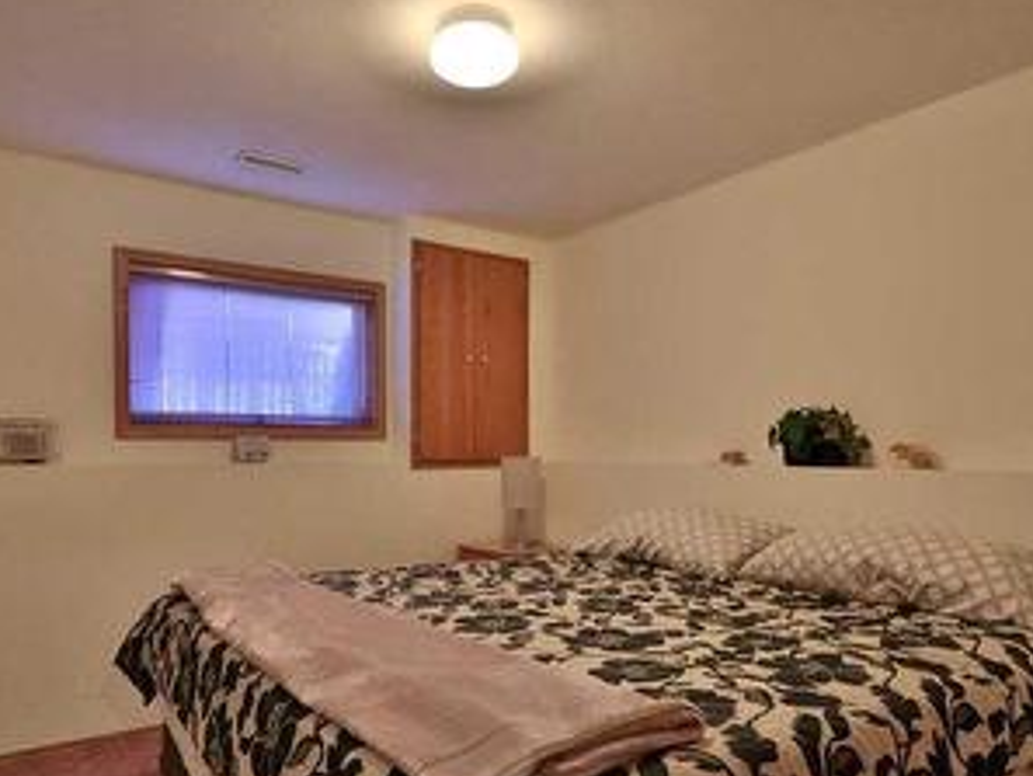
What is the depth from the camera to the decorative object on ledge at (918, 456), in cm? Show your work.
Edges: (888, 451), (942, 462)
Real size across the line of sight ~ 19.8 cm
Size in the image = sqrt((942 - 888)**2 + (462 - 451)**2) = 55 px
Focal length ~ 740 px
Distance from the camera = focal length * real size / size in the image = 740 * 19.8 / 55 = 266.4 cm
